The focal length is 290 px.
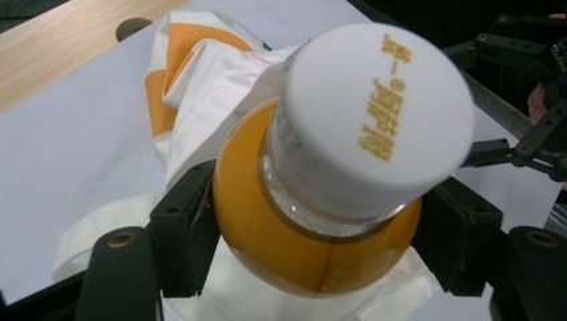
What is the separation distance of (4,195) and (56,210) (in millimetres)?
44

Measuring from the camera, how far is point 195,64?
0.224 meters

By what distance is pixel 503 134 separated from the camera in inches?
14.64

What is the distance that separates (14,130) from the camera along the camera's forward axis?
0.268m

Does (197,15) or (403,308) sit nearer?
(403,308)

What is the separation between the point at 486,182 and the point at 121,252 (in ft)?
1.347

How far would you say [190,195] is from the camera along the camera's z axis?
0.250ft

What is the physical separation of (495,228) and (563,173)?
17.1 centimetres

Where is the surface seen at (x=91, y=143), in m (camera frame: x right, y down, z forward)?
(-0.185, -0.016, 0.278)

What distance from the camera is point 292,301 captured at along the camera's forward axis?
0.734ft

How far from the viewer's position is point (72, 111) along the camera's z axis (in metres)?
0.284

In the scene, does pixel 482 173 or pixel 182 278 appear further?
pixel 482 173

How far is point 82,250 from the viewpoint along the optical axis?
16.6 cm

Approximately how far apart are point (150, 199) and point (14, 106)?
0.715 feet

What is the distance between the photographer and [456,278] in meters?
0.074

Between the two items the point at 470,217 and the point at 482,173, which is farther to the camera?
the point at 482,173

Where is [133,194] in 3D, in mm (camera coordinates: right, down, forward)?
(-141, 32, 271)

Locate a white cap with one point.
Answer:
[371,114]
